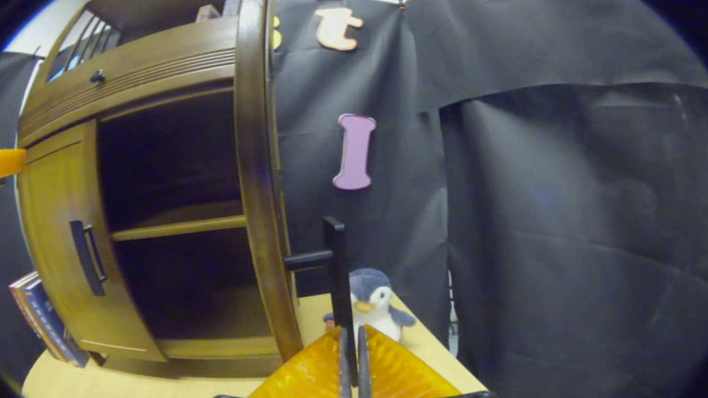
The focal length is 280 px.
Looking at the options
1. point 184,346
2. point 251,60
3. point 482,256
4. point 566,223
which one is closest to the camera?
point 251,60

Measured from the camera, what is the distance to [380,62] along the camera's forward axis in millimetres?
361

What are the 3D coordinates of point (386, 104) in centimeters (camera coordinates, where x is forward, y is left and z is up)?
(36.4, -4.8, 15.5)

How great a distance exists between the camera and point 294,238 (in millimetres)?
345

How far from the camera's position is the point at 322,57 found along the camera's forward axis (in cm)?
33.5

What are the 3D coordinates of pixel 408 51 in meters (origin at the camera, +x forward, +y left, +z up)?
(0.374, -0.089, 0.276)

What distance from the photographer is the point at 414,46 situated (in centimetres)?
37.0

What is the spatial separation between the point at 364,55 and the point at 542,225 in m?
0.349

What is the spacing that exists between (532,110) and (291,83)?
288 millimetres

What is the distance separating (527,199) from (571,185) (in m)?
0.048

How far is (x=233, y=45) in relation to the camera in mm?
109

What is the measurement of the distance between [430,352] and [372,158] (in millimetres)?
282

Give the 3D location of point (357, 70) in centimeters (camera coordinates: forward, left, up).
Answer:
(35.0, -0.6, 21.3)

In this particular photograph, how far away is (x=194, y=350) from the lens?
12.3cm

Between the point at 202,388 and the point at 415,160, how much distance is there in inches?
15.06

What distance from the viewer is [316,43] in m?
0.334

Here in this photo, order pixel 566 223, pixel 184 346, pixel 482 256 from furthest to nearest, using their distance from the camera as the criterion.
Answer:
pixel 482 256 → pixel 566 223 → pixel 184 346

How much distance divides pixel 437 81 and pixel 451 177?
0.496ft

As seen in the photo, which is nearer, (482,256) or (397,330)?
(397,330)

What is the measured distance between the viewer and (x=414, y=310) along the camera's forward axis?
371 millimetres

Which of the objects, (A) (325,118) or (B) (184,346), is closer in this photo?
(B) (184,346)

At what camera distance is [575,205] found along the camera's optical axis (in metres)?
0.172

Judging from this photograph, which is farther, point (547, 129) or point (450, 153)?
point (450, 153)
